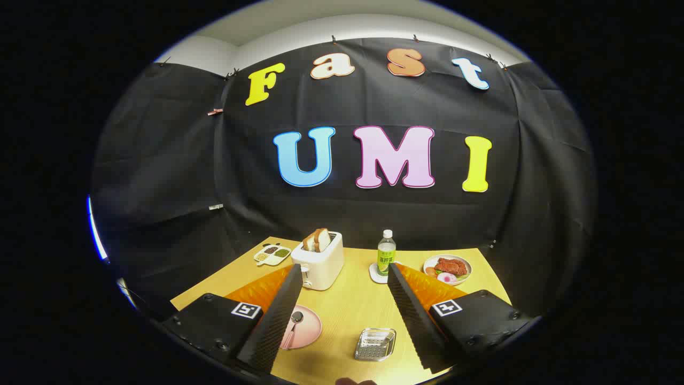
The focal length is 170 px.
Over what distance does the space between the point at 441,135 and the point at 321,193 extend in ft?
2.169

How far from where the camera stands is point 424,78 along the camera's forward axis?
0.595 m

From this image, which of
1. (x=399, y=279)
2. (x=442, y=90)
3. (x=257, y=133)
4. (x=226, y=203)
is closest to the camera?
(x=399, y=279)

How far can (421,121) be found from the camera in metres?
0.667

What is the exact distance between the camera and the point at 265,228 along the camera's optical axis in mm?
1002

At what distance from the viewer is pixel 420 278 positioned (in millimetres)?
107

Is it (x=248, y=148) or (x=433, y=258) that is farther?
(x=248, y=148)

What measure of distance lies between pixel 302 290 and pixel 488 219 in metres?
0.956

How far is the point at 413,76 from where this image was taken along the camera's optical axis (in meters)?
0.606

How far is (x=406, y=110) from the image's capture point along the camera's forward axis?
0.668 m

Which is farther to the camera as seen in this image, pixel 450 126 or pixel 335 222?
pixel 335 222

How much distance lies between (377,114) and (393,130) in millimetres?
113

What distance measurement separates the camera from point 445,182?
714mm

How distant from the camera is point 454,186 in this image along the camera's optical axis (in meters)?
0.708

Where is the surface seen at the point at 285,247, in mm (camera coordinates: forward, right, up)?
(837, -317, -282)

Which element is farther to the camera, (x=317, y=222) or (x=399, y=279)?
(x=317, y=222)

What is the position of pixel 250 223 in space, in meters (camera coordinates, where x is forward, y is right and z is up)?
(0.999, -0.614, -0.178)

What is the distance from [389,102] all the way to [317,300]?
94.9 centimetres

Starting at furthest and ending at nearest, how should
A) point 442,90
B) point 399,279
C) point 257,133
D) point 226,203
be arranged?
point 226,203 > point 257,133 > point 442,90 > point 399,279

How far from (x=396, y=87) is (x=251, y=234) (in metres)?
1.296

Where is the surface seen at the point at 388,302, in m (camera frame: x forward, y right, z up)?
(0.442, 0.131, -0.364)

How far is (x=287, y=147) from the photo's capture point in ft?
2.706

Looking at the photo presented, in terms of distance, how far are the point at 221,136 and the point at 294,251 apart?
40.14 inches
